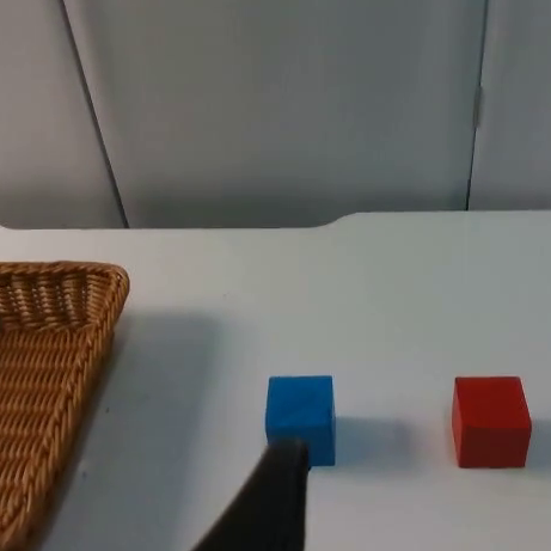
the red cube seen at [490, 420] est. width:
5.5 centimetres.
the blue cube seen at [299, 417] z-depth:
50.6 centimetres.
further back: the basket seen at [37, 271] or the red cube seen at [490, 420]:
The basket.
